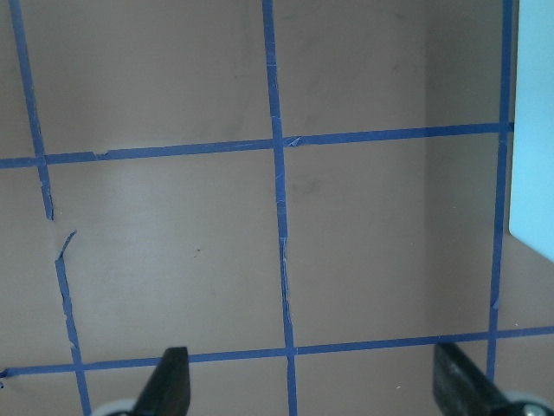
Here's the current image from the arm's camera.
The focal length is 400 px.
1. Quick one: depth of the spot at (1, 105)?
401 mm.
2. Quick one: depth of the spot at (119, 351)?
463 mm.
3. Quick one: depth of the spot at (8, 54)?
391 mm.
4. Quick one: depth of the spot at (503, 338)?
474 mm.
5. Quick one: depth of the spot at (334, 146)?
419 mm.
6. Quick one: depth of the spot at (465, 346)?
475 mm.
